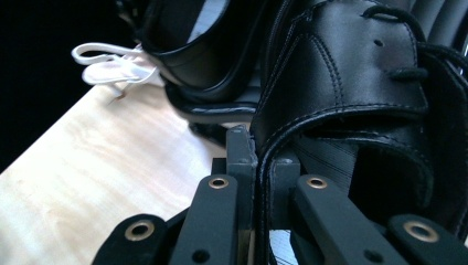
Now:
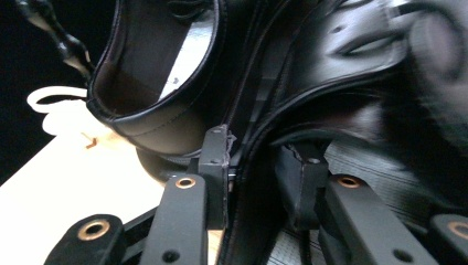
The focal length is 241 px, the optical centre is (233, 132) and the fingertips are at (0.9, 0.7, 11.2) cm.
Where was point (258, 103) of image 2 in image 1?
[261, 55]
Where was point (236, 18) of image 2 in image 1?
out of view
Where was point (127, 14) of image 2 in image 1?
out of view
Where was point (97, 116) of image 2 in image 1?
[149, 51]
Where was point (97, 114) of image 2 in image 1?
[149, 50]
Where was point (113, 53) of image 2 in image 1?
[154, 9]
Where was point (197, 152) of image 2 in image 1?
[213, 88]
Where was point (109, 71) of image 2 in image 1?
[152, 22]
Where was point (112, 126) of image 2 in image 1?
[158, 58]
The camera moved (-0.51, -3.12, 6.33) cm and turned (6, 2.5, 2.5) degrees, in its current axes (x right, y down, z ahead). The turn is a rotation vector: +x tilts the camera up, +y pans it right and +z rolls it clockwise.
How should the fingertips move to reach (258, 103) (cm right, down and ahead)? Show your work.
Same point in image 1: (261, 55)
Lens distortion: small
With the camera's turn undone = (261, 55) rotated by (-6, -2.5, -2.5) degrees = (247, 81)
Disparity in y = 81 − 103 = -22 px
Pixels from centre = 81 − 132 = -51 px
Depth = (focal length × move down − pixels from centre × move ahead) ÷ disparity = (241 × (-3.12) − (-51) × 6.33) ÷ (-22) = (-751.92 − (-322.83)) ÷ (-22) = -429.09 ÷ (-22) = 19.5 cm
Right of the camera = (x − centre x) × depth ÷ focal length = (258 − 233) × 19.5 ÷ 241 = 2.0 cm
Down from the camera = (y − centre y) × depth ÷ focal length = (103 − 132) × 19.5 ÷ 241 = -2.3 cm
From the fingertips = (right, down, depth) − fingertips = (2.0, -2.3, 19.5) − (0.9, 0.7, 11.2) = (1.1, -3.0, 8.3) cm
Is that point where the fingertips would close? no
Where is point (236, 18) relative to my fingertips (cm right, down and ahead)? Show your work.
Same point in image 1: out of view, so can't triangulate
Depth by eye ≈ 13.7 cm
Right of the camera = (x − centre x) × depth ÷ focal length = (236 − 233) × 13.7 ÷ 241 = 0.2 cm
Down from the camera = (y − centre y) × depth ÷ focal length = (18 − 132) × 13.7 ÷ 241 = -6.5 cm
From the fingertips = (right, down, depth) − fingertips = (0.2, -6.5, 13.7) − (0.9, 0.7, 11.2) = (-0.7, -7.2, 2.5) cm
Is that point where the fingertips would close? no
